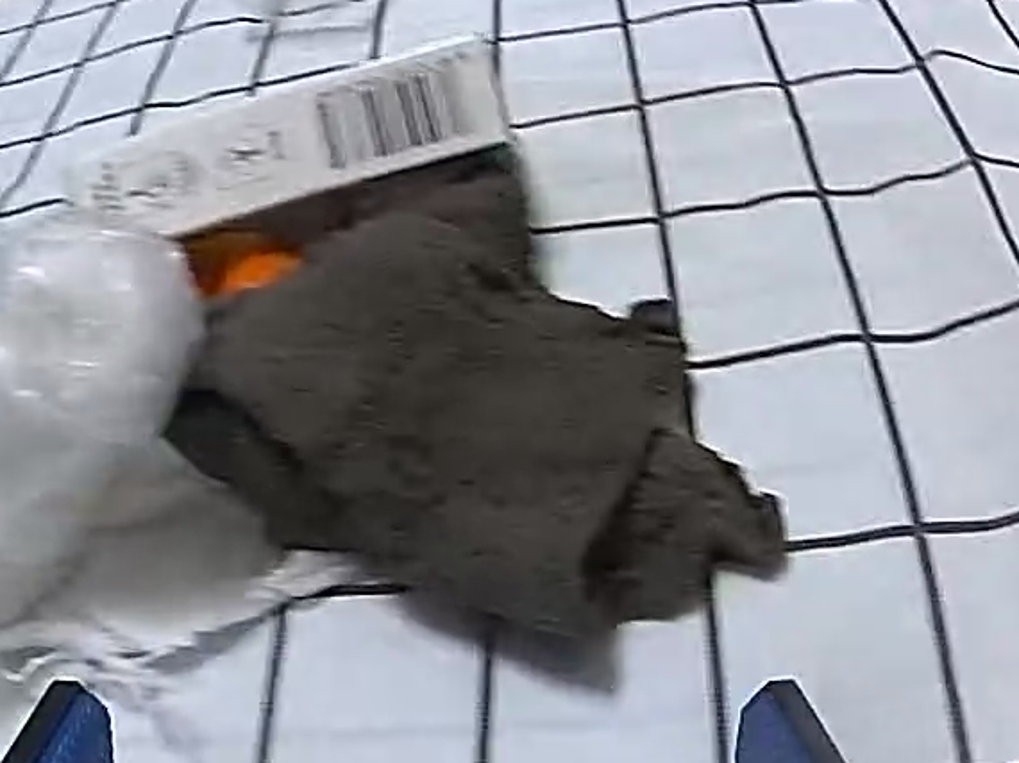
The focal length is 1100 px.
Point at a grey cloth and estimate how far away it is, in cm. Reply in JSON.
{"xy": [401, 402], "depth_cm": 19.8}
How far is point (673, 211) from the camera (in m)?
0.250
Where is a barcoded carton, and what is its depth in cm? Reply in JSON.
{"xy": [342, 129], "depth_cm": 22.9}
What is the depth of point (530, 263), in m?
0.243
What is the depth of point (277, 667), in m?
0.198
